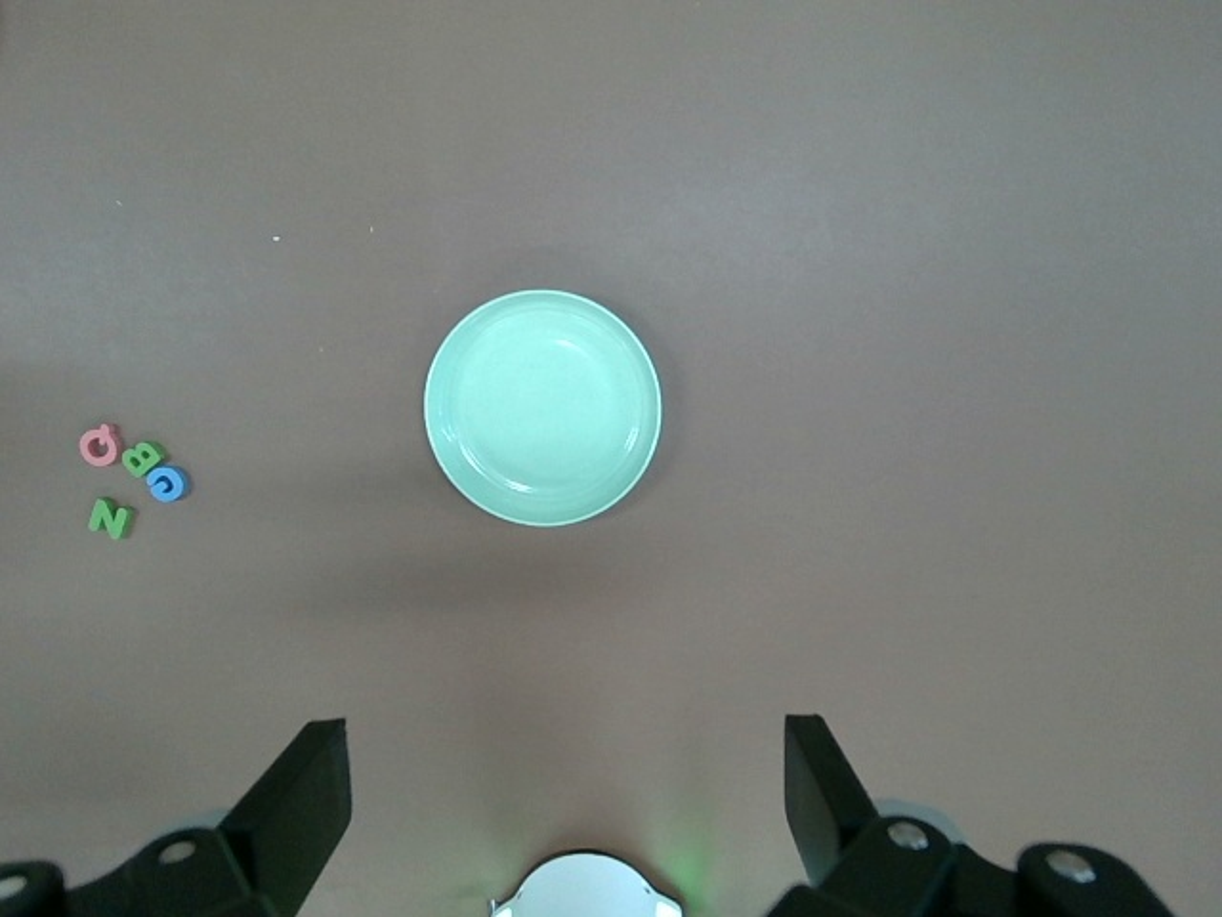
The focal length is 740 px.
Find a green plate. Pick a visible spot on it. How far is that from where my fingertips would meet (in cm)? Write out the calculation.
Where the fingertips would meet: at (566, 730), depth: about 16.4 cm
Green plate: at (541, 392), depth: about 63.5 cm
Forward = object depth - fingertip depth = 63.5 - 16.4 = 47.1 cm
Right of the fingertips: about -5.3 cm
Down from the fingertips: about -11.9 cm
Total distance = sqrt(forward^2 + right^2 + down^2) = sqrt(47.1^2 + (-5.3)^2 + (-11.9)^2) = 48.9 cm
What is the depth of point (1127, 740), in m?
0.688
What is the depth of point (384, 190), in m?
0.609
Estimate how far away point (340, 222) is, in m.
0.614
